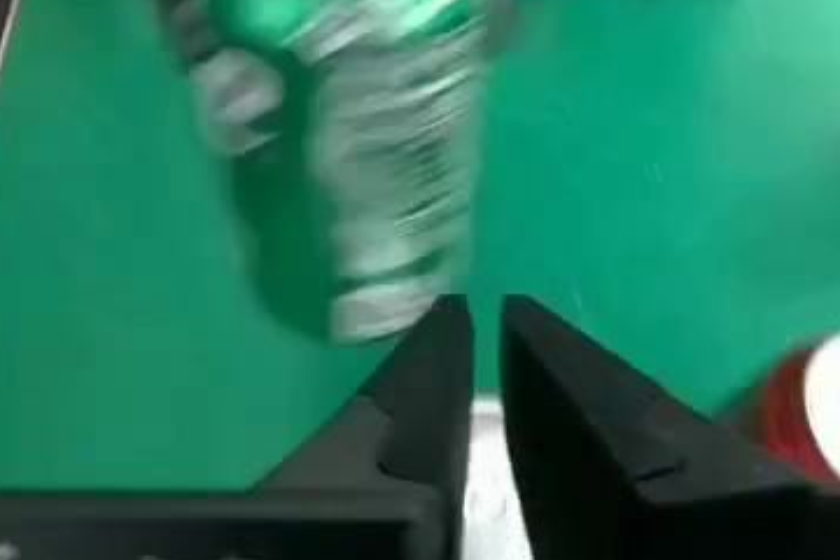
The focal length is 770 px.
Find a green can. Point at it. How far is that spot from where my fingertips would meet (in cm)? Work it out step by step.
Where the fingertips would meet: at (500, 336), depth ≈ 10.9 cm
Green can: at (334, 8), depth ≈ 14.4 cm
Forward = object depth - fingertip depth = 14.4 - 10.9 = 3.5 cm
Right of the fingertips ≈ -2.8 cm
Down from the fingertips ≈ -5.6 cm
Total distance = √(forward² + right² + down²) = √(3.5² + (-2.8)² + (-5.6)²) = 7.2 cm
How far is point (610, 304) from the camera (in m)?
0.368
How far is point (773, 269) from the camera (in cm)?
38.4
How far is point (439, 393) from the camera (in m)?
0.074
